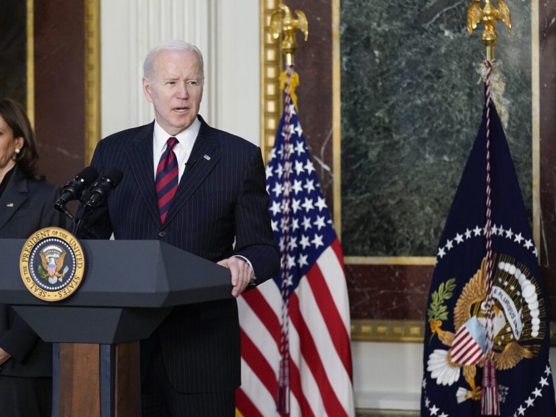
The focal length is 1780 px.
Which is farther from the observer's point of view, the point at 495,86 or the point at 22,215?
the point at 495,86

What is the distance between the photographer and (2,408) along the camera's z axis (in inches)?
252

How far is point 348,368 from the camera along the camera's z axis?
8.14 m

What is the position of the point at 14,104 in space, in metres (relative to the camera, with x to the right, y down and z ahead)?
(-1.03, -0.41, 6.95)

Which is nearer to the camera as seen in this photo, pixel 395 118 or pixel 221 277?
pixel 221 277

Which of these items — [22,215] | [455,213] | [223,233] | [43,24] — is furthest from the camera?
[43,24]

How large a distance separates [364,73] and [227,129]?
802mm

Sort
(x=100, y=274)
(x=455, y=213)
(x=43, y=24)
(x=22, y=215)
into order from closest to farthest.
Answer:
(x=100, y=274)
(x=22, y=215)
(x=455, y=213)
(x=43, y=24)

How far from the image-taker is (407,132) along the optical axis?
351 inches

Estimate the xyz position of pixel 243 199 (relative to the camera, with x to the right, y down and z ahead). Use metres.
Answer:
(-0.10, -0.02, 5.00)

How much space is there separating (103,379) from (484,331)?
3846 millimetres

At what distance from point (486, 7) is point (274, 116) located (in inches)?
68.2

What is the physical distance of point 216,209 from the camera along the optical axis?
4.90 metres

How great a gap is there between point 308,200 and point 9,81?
2090mm

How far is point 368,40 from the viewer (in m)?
9.01

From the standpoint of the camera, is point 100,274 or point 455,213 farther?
point 455,213

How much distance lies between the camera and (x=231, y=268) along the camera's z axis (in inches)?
176

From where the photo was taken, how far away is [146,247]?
3.93 metres

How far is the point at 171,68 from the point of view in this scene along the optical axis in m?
4.90

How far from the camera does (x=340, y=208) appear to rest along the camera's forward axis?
907 centimetres

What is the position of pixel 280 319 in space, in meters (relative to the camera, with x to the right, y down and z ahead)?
(0.01, 0.52, 8.25)

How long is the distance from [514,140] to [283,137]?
1134 millimetres

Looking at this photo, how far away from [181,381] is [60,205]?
0.79 metres
